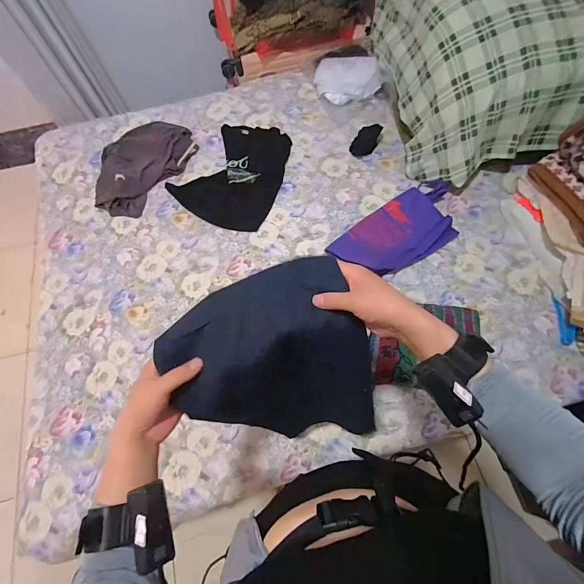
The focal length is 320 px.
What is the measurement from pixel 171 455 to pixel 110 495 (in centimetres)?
60.4

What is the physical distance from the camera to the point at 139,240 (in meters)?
1.133

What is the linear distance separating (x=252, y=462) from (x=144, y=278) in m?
0.663

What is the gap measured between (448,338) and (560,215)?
93.0 cm

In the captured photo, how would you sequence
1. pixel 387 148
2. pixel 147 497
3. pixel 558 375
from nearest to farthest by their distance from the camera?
1. pixel 147 497
2. pixel 558 375
3. pixel 387 148

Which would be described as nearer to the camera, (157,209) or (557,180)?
(557,180)

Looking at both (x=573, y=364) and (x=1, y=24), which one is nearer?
(x=573, y=364)

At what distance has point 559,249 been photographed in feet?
3.231

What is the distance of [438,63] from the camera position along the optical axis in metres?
0.974

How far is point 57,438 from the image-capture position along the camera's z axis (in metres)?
0.895

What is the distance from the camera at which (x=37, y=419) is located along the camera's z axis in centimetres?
91.3

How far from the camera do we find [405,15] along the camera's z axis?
1.128m

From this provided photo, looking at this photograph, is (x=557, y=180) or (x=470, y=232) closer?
(x=557, y=180)

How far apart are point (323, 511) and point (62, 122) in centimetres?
173.2

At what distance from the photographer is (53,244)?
1120mm

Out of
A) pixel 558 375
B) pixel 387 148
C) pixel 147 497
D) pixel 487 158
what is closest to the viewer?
pixel 147 497

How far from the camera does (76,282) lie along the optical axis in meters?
1.082

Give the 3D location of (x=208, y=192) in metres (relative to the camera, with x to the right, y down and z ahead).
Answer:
(-0.306, -0.368, 1.198)

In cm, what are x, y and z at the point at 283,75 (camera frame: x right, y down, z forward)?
(-3.7, -96.3, 144.2)

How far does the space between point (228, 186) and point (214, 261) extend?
0.313 metres

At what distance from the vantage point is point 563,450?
297mm

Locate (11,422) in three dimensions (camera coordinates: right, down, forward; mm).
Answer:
(-1228, 573, 1424)

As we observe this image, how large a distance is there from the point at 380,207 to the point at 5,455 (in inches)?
72.65
